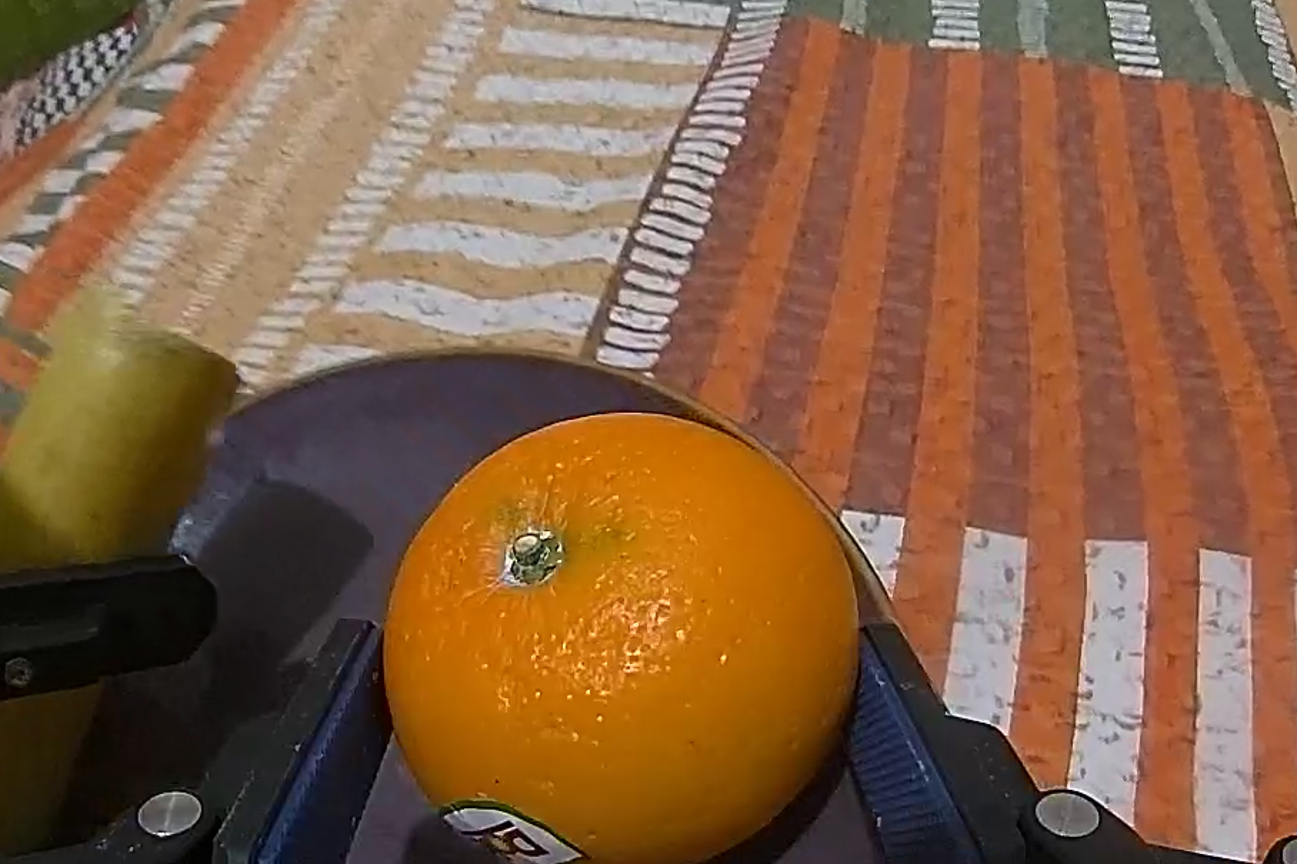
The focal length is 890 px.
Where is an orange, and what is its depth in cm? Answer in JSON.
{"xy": [623, 644], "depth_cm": 9.2}
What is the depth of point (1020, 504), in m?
0.156
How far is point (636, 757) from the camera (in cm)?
8.9
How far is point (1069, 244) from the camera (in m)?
0.201
